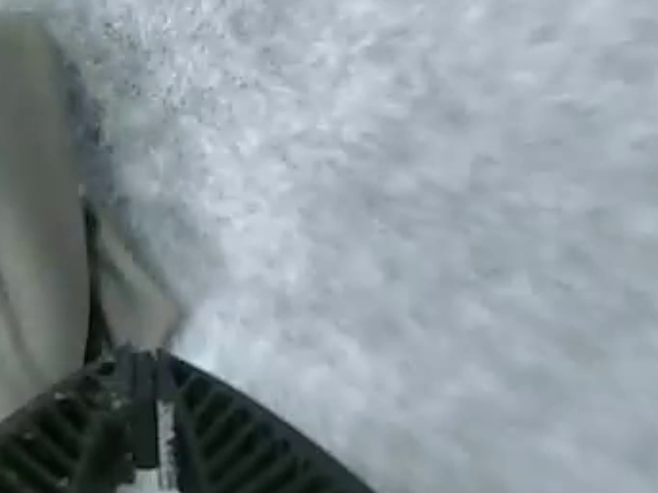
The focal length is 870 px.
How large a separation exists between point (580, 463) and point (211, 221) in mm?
97

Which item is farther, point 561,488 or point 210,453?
point 561,488

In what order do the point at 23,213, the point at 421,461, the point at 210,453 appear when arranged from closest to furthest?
the point at 210,453, the point at 23,213, the point at 421,461

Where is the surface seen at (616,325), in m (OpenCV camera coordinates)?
(0.058, 0.016, 0.187)

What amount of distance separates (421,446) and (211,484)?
0.091 meters

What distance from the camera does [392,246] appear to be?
0.173 m

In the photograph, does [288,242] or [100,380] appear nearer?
[100,380]

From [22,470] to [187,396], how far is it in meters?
0.029

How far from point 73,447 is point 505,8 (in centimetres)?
11.0

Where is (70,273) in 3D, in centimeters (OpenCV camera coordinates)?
(-4.6, 0.5, 15.1)

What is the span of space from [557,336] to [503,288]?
16mm

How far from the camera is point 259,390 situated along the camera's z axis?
0.581 feet

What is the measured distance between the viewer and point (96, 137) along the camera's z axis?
155mm

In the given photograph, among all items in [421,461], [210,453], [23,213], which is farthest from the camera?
[421,461]

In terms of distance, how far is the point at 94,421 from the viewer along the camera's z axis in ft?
0.369

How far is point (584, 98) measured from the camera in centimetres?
17.3

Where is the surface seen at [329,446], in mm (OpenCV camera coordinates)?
(0, 42, 184)

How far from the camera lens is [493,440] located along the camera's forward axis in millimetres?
191

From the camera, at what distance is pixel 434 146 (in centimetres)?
16.8

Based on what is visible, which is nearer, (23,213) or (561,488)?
(23,213)

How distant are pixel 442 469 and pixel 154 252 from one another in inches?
3.08

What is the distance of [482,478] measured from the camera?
193 millimetres

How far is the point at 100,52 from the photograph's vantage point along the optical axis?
0.151m
